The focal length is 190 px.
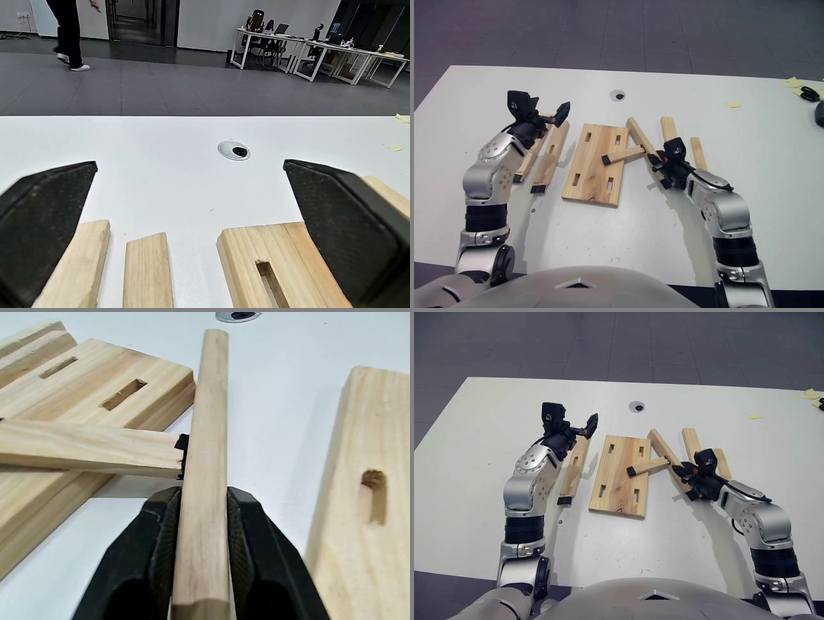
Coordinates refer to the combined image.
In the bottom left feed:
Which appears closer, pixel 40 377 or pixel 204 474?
pixel 204 474

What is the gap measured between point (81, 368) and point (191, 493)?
16.4 centimetres

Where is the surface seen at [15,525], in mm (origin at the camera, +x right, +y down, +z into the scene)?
(-96, 24, 98)

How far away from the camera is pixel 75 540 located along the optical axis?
107 millimetres

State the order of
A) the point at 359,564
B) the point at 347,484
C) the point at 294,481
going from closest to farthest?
1. the point at 359,564
2. the point at 347,484
3. the point at 294,481

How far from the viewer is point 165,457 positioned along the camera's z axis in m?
0.108

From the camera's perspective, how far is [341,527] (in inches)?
3.37

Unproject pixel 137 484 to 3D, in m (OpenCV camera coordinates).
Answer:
(-0.043, 0.004, 0.125)

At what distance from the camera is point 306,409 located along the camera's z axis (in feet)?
0.501

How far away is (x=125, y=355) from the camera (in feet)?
0.573

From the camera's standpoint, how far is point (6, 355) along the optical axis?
0.711 feet

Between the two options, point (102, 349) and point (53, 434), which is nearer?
point (53, 434)

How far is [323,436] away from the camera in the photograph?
13.7 cm

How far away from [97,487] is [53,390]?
0.312 feet

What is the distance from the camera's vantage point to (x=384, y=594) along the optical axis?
0.071m

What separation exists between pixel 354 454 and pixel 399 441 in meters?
0.029
